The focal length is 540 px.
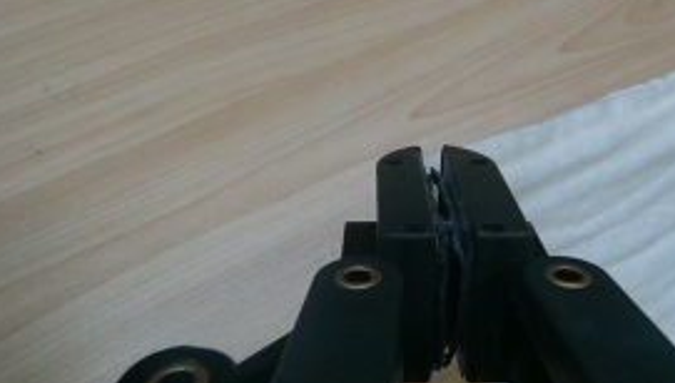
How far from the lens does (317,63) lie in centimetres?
22.4

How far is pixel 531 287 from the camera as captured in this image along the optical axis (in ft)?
0.231

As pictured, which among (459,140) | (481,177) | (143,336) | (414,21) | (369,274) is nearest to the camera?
(369,274)

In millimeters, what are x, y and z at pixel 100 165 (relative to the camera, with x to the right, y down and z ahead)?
(-83, -9, 200)

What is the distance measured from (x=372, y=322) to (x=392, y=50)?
0.178m

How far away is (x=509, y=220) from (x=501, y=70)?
15.3 centimetres

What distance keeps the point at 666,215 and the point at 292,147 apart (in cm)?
13.7

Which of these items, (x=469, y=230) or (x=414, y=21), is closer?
(x=469, y=230)

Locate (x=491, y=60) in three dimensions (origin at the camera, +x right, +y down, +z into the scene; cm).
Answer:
(6.5, -5.5, 22.3)

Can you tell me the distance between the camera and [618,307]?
0.065 m

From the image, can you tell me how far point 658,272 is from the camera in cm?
16.9

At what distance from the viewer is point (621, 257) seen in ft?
0.570

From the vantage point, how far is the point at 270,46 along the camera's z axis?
0.753ft

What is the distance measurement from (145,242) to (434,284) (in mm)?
126

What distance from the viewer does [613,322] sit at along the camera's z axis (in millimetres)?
62

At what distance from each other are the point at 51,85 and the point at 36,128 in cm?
2.1

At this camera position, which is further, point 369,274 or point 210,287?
point 210,287

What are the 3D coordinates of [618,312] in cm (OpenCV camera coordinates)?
(3.5, 1.5, 6.4)

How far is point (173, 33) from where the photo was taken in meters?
0.235

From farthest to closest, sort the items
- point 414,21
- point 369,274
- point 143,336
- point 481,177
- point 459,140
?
1. point 414,21
2. point 459,140
3. point 143,336
4. point 481,177
5. point 369,274

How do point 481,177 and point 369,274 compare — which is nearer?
point 369,274

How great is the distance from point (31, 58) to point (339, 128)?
0.129m

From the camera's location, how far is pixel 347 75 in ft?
0.721
